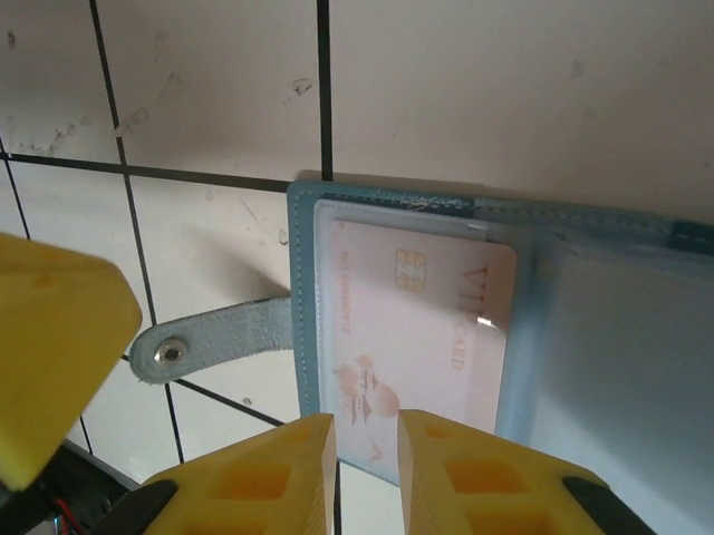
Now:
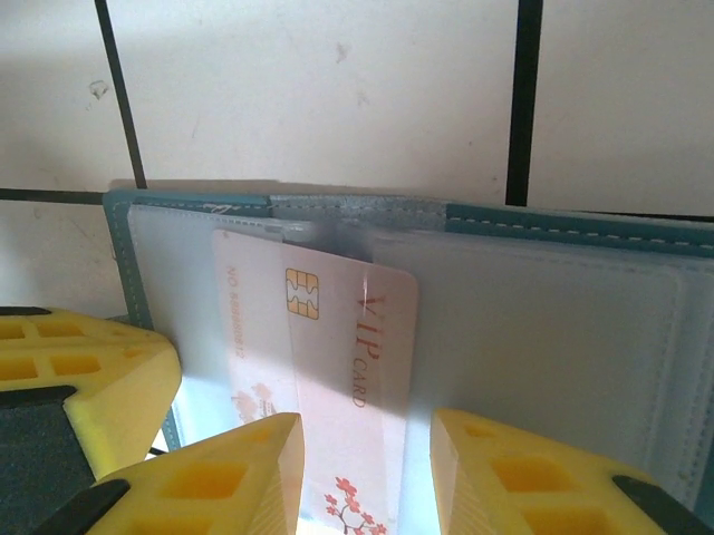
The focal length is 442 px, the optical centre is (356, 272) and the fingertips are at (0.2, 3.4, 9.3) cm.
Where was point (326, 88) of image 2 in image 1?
[552, 102]
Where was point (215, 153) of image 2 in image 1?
[415, 153]
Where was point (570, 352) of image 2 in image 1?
out of view
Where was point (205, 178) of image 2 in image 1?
[401, 176]
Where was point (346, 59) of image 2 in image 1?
[581, 76]
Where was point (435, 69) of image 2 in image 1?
[681, 90]
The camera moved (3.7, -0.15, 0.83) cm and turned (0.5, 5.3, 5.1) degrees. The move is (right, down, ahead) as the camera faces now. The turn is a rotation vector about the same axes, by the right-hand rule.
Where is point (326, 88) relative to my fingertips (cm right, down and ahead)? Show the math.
In image 1: (552, 102)
Lens distortion: small
Without the rotation = (552, 102) rotated by (-0.5, -5.3, -5.1) degrees = (489, 98)
Disparity in x = 489 - 326 = 163 px
Pixels from centre = 489 - 356 = 133 px
Depth = (focal length * move right - pixels from centre * move ahead) / disparity = (442 * 3.7 - 133 * 0.83) / 163 = (1635.4 - 110.39) / 163 = 1525.01 / 163 = 9.4 cm
Right of the camera = (x - centre x) * depth / focal length = (326 - 356) * 9.4 / 442 = -0.6 cm
Down from the camera = (y - centre y) * depth / focal length = (88 - 272) * 9.4 / 442 = -3.9 cm
Offset = (right, down, depth) - fingertips = (-0.6, -3.9, 9.4) - (0.2, 3.4, 9.3) = (-0.8, -7.3, 0.1) cm
Between the fingers? no
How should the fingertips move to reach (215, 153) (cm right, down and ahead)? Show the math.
In image 1: (415, 153)
Lens distortion: small
Without the rotation = (415, 153) rotated by (-0.5, -5.3, -5.1) degrees = (363, 155)
Disparity in x = 363 - 215 = 148 px
Pixels from centre = 363 - 356 = 7 px
Depth = (focal length * move right - pixels from centre * move ahead) / disparity = (442 * 3.7 - 7 * 0.83) / 148 = (1635.4 - 5.81) / 148 = 1629.59 / 148 = 11.0 cm
Right of the camera = (x - centre x) * depth / focal length = (215 - 356) * 11.0 / 442 = -3.5 cm
Down from the camera = (y - centre y) * depth / focal length = (153 - 272) * 11.0 / 442 = -3.0 cm
Offset = (right, down, depth) - fingertips = (-3.5, -3.0, 11.0) - (0.2, 3.4, 9.3) = (-3.7, -6.4, 1.7) cm
Between the fingers? no
